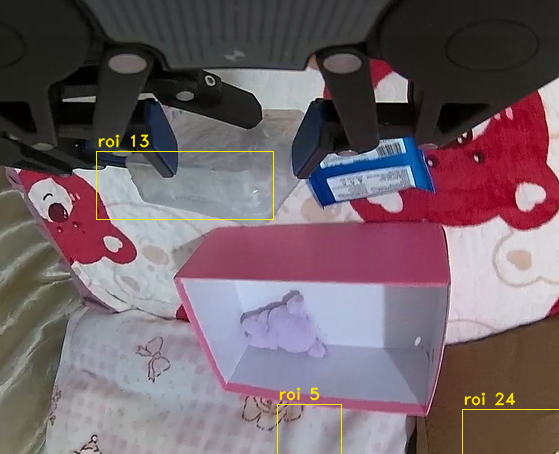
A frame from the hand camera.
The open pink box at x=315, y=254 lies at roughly 0.37m from the camera.
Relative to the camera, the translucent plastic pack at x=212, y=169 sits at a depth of 0.15m.
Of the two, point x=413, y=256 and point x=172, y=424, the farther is point x=172, y=424.
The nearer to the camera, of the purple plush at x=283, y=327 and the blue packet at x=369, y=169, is the blue packet.
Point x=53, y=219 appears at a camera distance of 0.54m.
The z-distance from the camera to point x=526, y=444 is 0.29m.
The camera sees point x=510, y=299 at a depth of 0.39m.
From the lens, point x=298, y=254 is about 0.37m away.
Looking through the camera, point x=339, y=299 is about 0.47m away.
